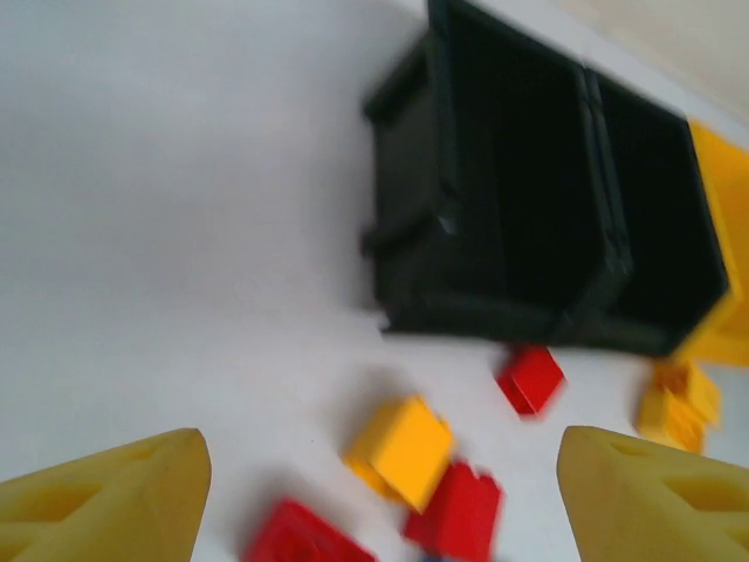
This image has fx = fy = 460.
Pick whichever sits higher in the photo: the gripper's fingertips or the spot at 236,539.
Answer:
the gripper's fingertips
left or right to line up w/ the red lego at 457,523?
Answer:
right
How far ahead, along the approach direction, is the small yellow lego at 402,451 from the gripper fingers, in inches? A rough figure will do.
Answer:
about 3 in
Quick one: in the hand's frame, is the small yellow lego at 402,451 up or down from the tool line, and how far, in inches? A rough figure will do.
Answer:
down 3 in
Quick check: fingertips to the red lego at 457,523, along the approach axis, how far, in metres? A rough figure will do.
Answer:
about 0.07 m
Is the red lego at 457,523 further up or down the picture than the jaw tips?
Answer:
down
